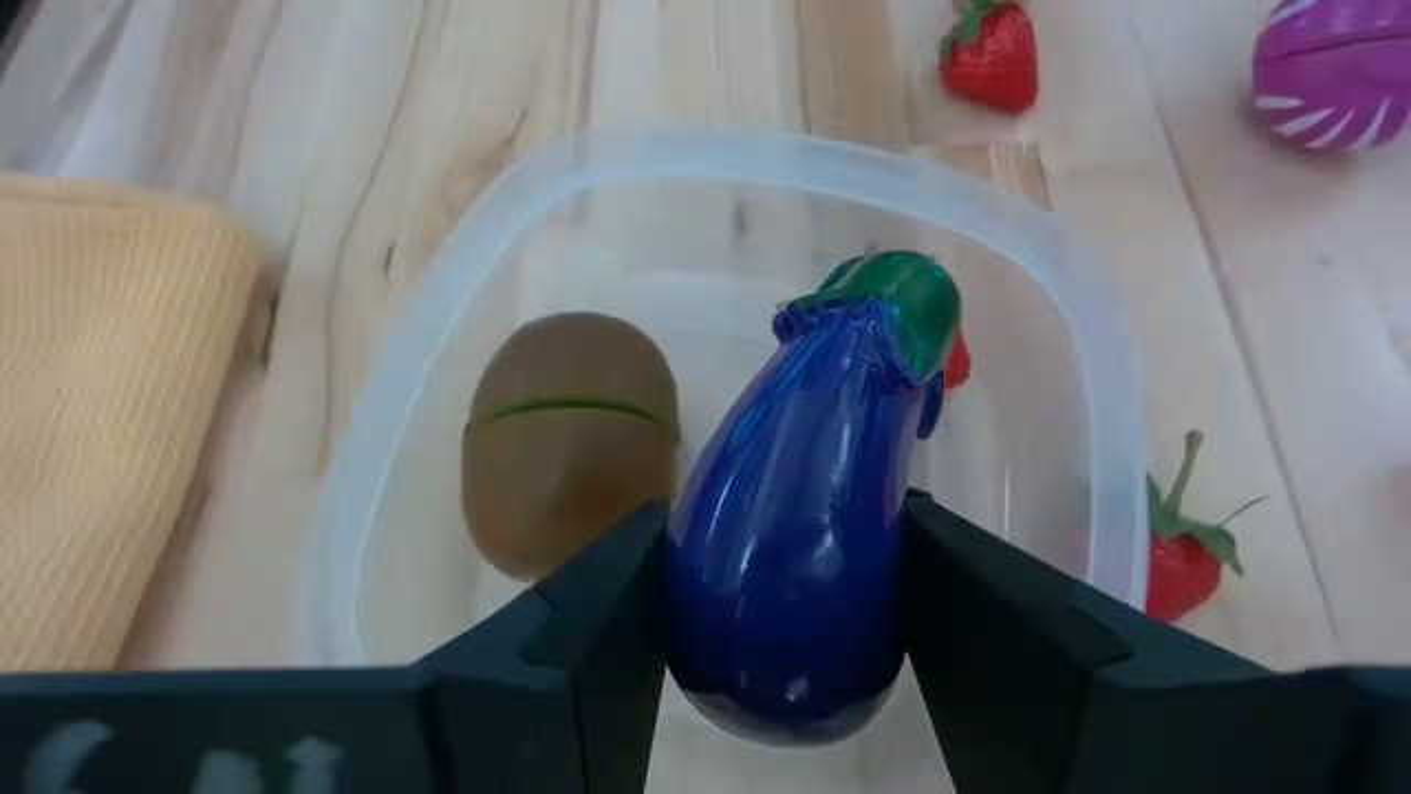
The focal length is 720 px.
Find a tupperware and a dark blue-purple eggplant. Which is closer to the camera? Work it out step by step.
Tupperware: pixel (664, 164), depth ≈ 19.3 cm
Dark blue-purple eggplant: pixel (794, 554), depth ≈ 8.2 cm
Compare the depths: 8.2 < 19.3
Closer: dark blue-purple eggplant
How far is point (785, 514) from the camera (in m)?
0.083
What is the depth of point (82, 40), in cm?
28.9
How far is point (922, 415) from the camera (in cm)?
9.9
